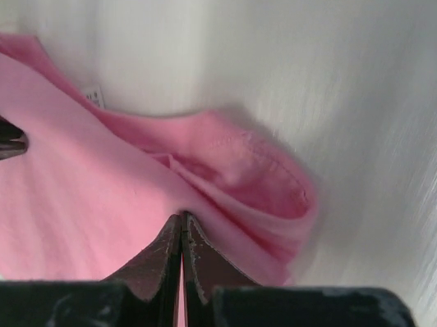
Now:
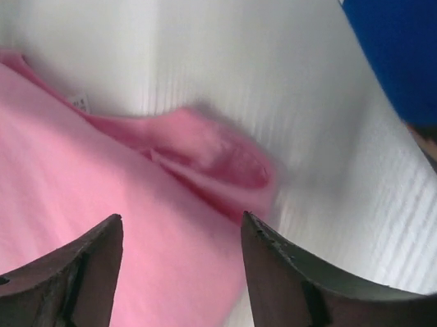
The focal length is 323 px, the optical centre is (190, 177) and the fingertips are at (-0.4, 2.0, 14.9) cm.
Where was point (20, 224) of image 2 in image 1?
[29, 223]
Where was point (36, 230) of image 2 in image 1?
[44, 231]
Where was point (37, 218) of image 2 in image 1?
[45, 218]
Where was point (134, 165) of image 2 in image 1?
[150, 173]
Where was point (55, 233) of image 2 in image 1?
[63, 236]
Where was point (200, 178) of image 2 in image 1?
[224, 197]
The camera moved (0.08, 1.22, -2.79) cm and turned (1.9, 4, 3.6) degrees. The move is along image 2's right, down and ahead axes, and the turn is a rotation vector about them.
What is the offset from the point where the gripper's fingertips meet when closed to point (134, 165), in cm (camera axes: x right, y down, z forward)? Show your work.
Same point in image 1: (150, 173)
Lens distortion: small
With the camera's turn undone = (150, 173) rotated by (-1.9, -4, -3.6) degrees = (127, 187)
Disparity in y = 187 - 165 = 22 px
Pixels from centre = 187 - 177 = 10 px
Depth = (focal length * move down - pixels from centre * move ahead) / disparity = (323 * 1.22 - 10 * (-2.79)) / 22 = (394.06 - (-27.9)) / 22 = 421.96 / 22 = 19.2 cm
Right of the camera = (x - centre x) * depth / focal length = (134 - 190) * 19.2 / 323 = -3.3 cm
Down from the camera = (y - centre y) * depth / focal length = (165 - 177) * 19.2 / 323 = -0.7 cm
From the fingertips = (right, down, depth) - fingertips = (-3.3, -0.7, 19.2) - (-0.4, 2.0, 14.9) = (-2.9, -2.7, 4.3) cm
Between the fingers? no
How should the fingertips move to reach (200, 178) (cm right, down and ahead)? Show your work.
Same point in image 1: (224, 197)
Lens distortion: small
With the camera's turn undone = (224, 197) rotated by (-1.9, -4, -3.6) degrees = (203, 206)
Disparity in y = 206 - 178 = 28 px
Pixels from centre = 206 - 177 = 29 px
Depth = (focal length * move down - pixels from centre * move ahead) / disparity = (323 * 1.22 - 29 * (-2.79)) / 28 = (394.06 - (-80.91)) / 28 = 474.97 / 28 = 17.0 cm
Right of the camera = (x - centre x) * depth / focal length = (200 - 190) * 17.0 / 323 = 0.5 cm
Down from the camera = (y - centre y) * depth / focal length = (178 - 177) * 17.0 / 323 = 0.1 cm
From the fingertips = (right, down, depth) - fingertips = (0.5, 0.1, 17.0) - (-0.4, 2.0, 14.9) = (0.9, -1.9, 2.1) cm
Between the fingers? no
